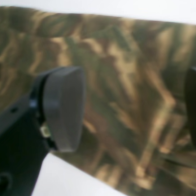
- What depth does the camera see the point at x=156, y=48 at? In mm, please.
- 238 millimeters.
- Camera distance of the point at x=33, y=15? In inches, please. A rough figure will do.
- 14 inches.
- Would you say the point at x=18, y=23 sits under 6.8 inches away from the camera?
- No.
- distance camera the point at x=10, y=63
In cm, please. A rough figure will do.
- 35 centimeters.
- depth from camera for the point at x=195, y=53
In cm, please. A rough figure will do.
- 22 centimeters.
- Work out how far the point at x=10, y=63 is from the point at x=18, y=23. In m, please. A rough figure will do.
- 0.07 meters.
